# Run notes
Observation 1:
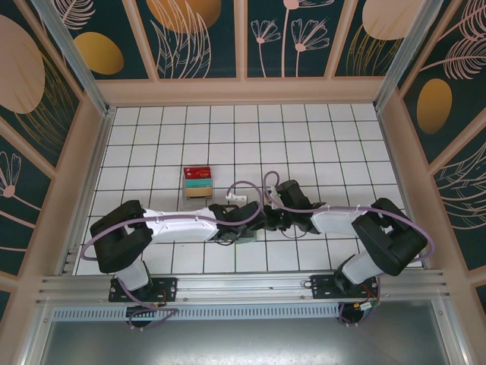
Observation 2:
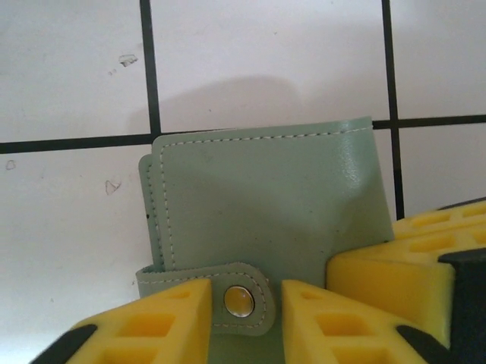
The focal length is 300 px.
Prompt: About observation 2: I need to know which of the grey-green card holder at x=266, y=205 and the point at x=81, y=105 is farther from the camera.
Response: the point at x=81, y=105

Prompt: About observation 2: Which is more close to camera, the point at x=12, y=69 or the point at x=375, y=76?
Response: the point at x=12, y=69

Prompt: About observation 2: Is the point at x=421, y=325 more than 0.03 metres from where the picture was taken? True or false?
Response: true

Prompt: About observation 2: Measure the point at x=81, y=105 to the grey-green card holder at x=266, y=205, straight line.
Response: 0.078 metres

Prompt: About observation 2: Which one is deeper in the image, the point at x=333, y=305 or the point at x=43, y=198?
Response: the point at x=43, y=198

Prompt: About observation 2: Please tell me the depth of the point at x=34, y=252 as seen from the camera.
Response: 0.108 metres

